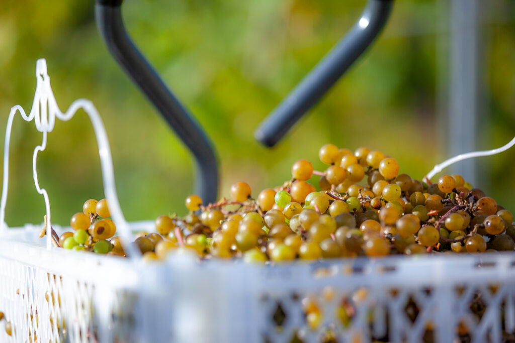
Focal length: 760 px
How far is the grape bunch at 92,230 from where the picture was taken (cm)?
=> 53.3 cm
